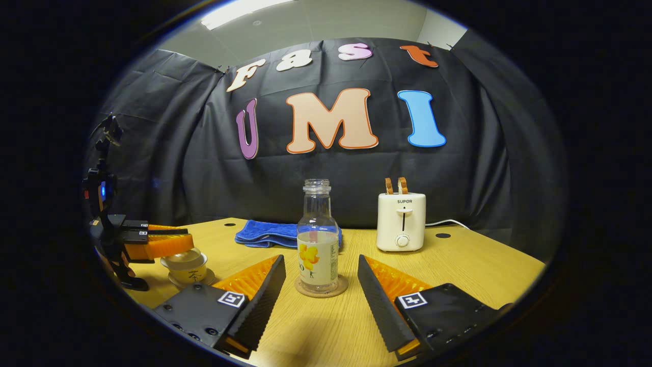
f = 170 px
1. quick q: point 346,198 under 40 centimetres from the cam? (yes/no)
no
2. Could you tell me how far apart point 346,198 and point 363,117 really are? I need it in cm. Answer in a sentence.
It's about 35.4 centimetres.
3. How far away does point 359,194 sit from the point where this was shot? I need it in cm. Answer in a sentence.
Point 359,194 sits about 58.0 centimetres away.
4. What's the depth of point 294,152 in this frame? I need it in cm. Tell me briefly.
Roughly 63.2 centimetres.
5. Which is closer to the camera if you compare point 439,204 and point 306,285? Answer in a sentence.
Point 306,285 is the nearer one.
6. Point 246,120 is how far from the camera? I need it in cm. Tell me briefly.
66.3 centimetres, roughly.
